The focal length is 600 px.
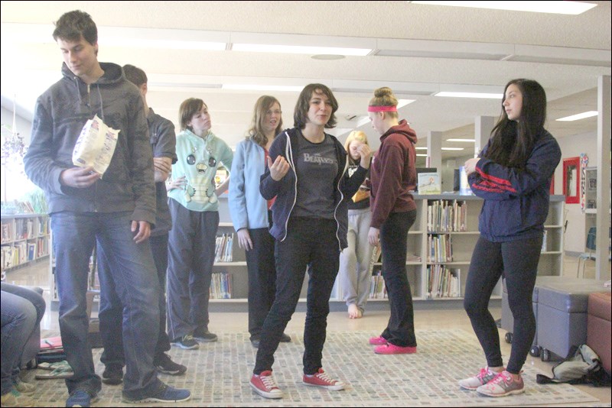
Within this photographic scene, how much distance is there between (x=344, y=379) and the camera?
9.03ft

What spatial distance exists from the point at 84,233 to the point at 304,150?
3.09 feet

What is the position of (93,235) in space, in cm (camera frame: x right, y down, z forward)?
(-81, 12, 229)

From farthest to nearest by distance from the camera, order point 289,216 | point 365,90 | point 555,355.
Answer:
point 365,90
point 555,355
point 289,216

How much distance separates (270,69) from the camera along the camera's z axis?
22.7 feet

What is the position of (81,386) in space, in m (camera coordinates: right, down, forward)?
(-0.84, 0.68, 2.24)

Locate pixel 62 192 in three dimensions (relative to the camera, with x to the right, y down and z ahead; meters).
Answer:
(-0.89, -0.04, 2.17)

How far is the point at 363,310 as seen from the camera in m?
4.75

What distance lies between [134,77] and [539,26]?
12.2 ft

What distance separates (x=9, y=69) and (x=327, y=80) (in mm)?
5543

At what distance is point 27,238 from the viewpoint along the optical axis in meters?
2.56

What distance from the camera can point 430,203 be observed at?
5375 mm

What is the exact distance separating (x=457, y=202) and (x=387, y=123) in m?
2.22

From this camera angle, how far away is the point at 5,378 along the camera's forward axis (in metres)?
2.12

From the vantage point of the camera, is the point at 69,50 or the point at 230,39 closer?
the point at 69,50

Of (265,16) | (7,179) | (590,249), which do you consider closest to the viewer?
(7,179)

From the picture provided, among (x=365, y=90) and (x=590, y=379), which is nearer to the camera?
(x=590, y=379)

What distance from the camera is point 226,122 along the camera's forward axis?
1171 centimetres

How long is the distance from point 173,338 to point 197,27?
3.02 metres

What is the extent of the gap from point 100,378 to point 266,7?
3.11m

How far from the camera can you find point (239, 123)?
1186 cm

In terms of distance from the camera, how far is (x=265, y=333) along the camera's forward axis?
2.48 m

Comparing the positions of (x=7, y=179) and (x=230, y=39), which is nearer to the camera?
(x=7, y=179)
